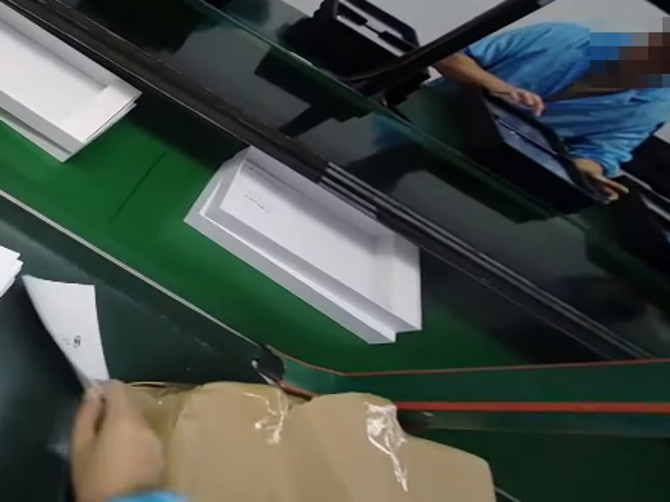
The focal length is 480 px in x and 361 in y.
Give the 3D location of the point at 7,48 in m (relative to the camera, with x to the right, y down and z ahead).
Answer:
(-0.357, -0.330, 0.478)

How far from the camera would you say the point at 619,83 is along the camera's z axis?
184.5cm

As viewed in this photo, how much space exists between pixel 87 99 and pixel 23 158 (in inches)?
5.33

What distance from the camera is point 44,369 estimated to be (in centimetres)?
44.2

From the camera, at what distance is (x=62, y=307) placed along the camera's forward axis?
43.5cm

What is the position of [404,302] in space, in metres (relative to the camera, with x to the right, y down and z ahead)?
(0.075, 0.082, 0.804)

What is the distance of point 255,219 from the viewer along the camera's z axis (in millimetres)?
679

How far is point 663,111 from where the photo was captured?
6.491 ft

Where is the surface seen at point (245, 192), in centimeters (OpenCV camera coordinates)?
(-9.5, -9.6, 70.2)

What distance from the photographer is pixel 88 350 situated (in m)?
0.468

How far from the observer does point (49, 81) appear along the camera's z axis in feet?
1.645

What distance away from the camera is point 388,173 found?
204.6 cm

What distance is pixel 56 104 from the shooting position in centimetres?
48.8
